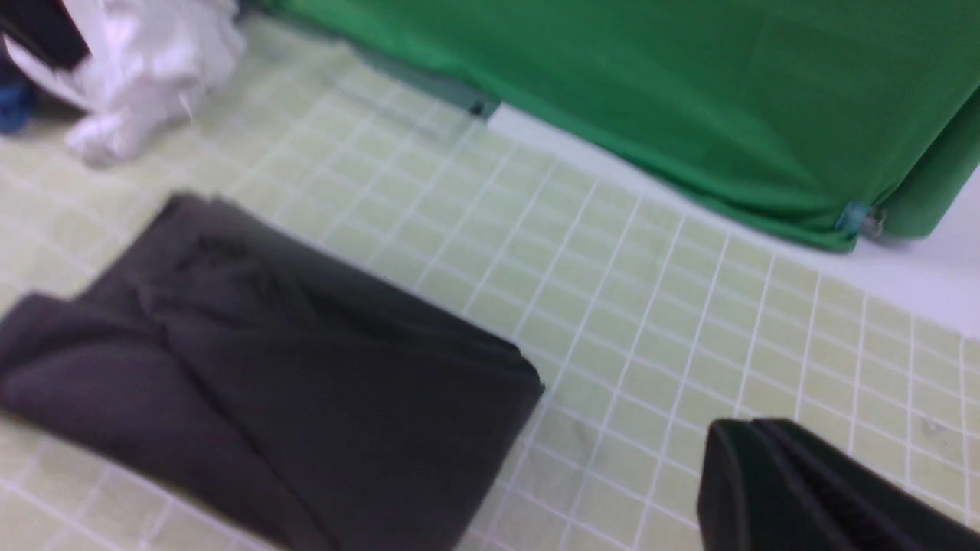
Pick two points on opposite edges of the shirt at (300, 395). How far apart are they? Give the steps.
Actual span ≈ 33.5 cm
Endpoints: (84, 290), (489, 488)
Apparent span = √((489 - 84)² + (488 - 290)²) = 451 px
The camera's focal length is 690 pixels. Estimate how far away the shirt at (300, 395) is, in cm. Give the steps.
Distance from the camera = focal length · actual span / apparent span = 690 · 33.5 / 451 = 51.3 cm
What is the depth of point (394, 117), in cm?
69.2
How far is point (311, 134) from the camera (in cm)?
65.8
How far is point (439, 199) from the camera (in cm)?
64.2
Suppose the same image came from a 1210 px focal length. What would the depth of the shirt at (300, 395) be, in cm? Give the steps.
Distance from the camera = focal length · actual span / apparent span = 1210 · 33.5 / 451 = 89.9 cm
